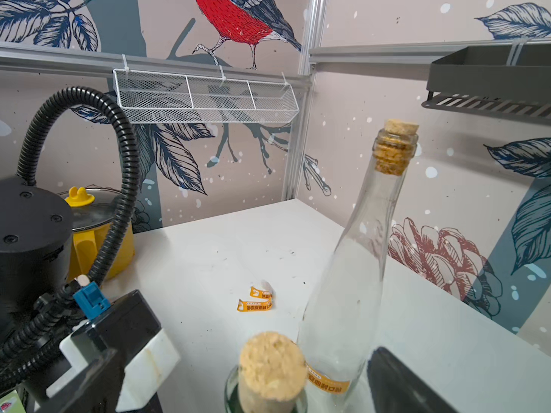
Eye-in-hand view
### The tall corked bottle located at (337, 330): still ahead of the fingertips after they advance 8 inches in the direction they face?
no

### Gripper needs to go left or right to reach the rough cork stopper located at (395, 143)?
right

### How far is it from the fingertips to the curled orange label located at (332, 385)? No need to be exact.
23 centimeters

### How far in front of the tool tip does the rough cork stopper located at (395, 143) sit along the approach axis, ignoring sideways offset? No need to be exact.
13 centimeters

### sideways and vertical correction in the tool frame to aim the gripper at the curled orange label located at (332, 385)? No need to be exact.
right by 9 centimeters, then down by 18 centimeters

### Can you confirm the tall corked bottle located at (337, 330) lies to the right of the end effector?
yes

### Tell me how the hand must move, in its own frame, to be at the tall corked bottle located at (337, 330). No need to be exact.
right by 9 centimeters, then down by 11 centimeters, then forward by 11 centimeters

